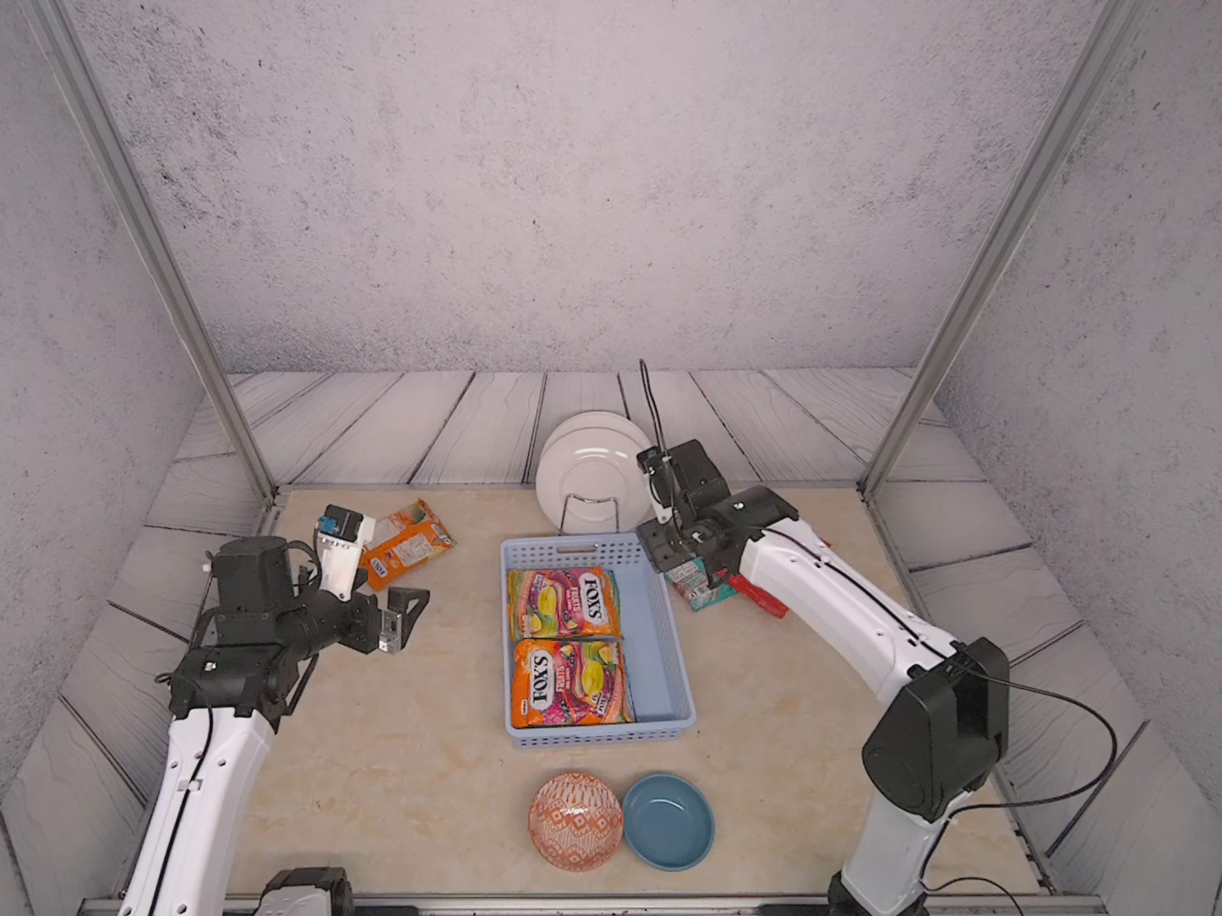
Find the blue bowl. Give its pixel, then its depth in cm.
(668, 820), 82.7 cm
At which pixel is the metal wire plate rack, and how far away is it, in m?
(571, 497), 1.043 m
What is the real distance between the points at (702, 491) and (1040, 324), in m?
0.586
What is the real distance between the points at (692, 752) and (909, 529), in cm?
61.0
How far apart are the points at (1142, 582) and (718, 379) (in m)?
0.611
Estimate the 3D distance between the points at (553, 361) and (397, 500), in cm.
40.1
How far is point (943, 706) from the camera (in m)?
0.457
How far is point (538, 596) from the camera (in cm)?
102.7
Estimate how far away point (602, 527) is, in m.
1.036
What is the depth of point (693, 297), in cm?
97.8
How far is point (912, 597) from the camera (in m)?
1.126
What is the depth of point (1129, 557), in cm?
73.3
